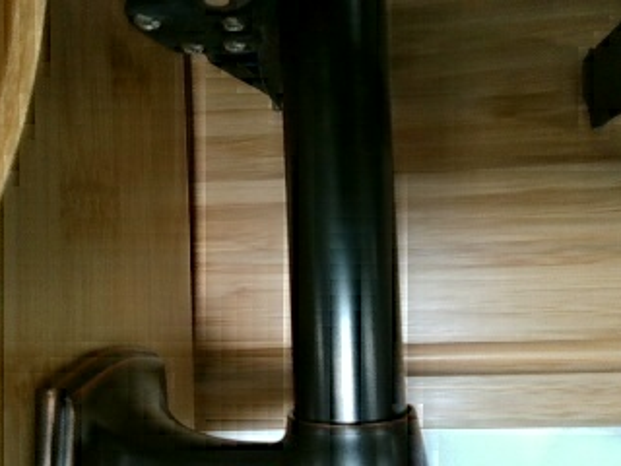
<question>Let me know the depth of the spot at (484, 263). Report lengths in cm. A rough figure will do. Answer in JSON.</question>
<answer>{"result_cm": 18}</answer>
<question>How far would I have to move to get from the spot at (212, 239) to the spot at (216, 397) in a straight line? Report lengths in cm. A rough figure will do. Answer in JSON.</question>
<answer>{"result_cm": 5}</answer>
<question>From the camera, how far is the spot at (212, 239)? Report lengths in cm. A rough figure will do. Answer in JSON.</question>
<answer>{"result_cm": 19}</answer>
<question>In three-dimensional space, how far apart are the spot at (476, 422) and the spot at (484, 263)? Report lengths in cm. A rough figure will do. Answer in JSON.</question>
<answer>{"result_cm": 5}</answer>
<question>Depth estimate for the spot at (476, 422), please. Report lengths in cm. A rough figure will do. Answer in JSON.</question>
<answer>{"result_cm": 18}</answer>
